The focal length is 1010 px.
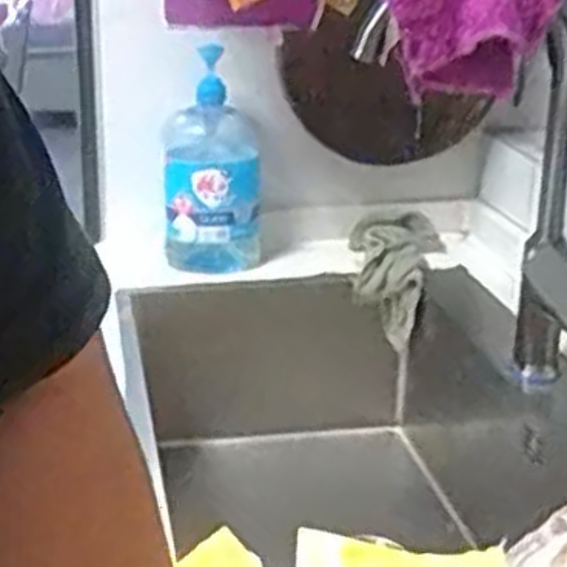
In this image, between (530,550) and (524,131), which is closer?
(530,550)

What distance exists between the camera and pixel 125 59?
4.174 ft

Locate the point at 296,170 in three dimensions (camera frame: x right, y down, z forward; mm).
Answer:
(17, -150, 1341)

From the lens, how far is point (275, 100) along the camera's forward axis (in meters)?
1.282

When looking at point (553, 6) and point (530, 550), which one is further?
point (553, 6)

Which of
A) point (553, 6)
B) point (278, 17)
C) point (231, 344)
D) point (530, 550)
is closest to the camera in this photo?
point (530, 550)

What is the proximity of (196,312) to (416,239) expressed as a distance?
312 mm

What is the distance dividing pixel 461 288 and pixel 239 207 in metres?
0.292

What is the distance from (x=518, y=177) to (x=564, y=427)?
0.429 m

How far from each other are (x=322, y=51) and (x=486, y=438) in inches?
19.78

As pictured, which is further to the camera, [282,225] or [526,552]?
[282,225]

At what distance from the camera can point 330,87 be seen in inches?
49.70

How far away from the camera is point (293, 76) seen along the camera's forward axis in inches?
50.02

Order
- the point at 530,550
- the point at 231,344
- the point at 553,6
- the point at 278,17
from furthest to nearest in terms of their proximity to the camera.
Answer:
1. the point at 231,344
2. the point at 278,17
3. the point at 553,6
4. the point at 530,550

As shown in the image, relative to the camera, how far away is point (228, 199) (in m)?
1.234

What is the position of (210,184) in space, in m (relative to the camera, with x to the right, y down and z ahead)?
(-0.089, -0.120, 1.218)

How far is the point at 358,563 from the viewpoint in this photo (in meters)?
0.633

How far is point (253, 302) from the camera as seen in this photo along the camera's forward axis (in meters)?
1.357

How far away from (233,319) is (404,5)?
604 millimetres

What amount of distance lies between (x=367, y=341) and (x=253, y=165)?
0.267m

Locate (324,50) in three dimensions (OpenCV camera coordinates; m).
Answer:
(0.049, -0.283, 1.231)

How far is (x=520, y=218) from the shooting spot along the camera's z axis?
1312mm

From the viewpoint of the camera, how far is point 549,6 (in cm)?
88.4
